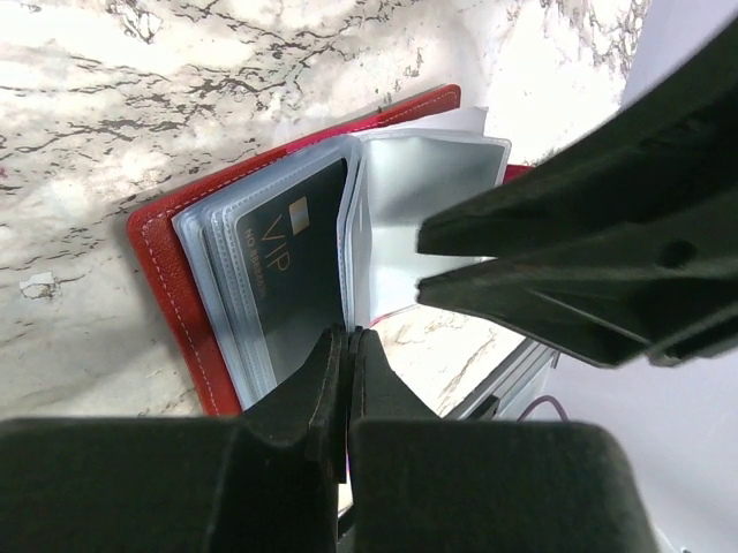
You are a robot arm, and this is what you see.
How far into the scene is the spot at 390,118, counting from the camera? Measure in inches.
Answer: 7.3 in
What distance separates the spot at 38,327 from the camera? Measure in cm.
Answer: 11.4 cm
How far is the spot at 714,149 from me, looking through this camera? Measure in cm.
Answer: 13.4 cm
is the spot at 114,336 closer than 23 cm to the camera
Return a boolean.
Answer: true
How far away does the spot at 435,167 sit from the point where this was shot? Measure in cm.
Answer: 18.3 cm
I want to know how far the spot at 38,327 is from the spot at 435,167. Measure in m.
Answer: 0.143 m
